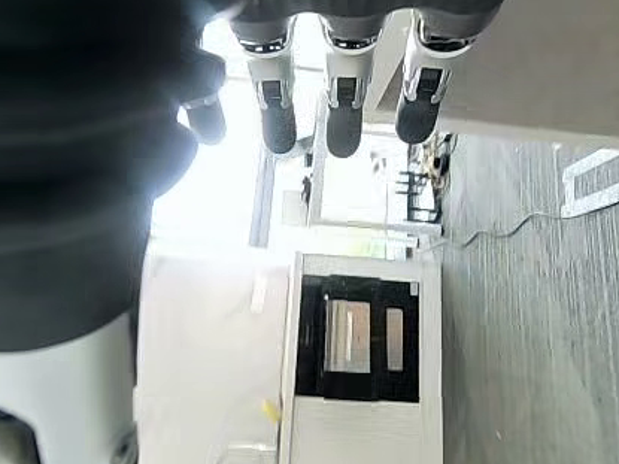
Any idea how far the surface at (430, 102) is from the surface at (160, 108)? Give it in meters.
0.120
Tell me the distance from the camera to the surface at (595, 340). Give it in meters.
1.126
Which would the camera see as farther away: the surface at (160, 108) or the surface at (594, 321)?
surface at (594, 321)
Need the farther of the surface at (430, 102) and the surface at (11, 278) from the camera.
surface at (430, 102)
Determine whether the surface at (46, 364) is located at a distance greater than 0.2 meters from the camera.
no
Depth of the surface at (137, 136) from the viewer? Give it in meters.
0.071
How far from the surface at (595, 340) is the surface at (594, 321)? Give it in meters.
0.044
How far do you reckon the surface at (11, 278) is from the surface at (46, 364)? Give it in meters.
0.024
